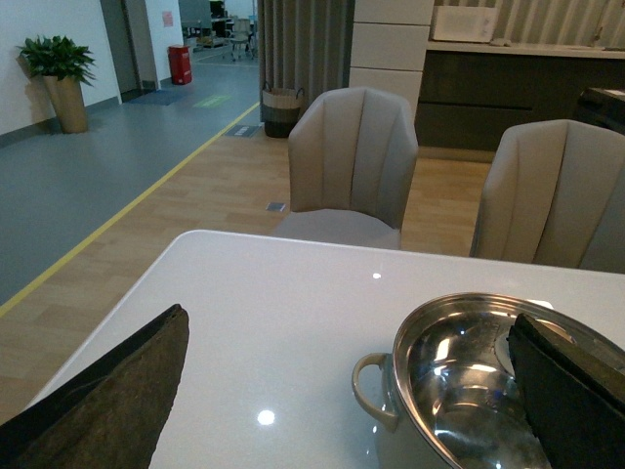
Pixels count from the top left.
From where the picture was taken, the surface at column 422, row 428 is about 12.2in away.
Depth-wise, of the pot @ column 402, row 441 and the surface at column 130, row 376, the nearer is the surface at column 130, row 376.
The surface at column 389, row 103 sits 51.1in from the camera.
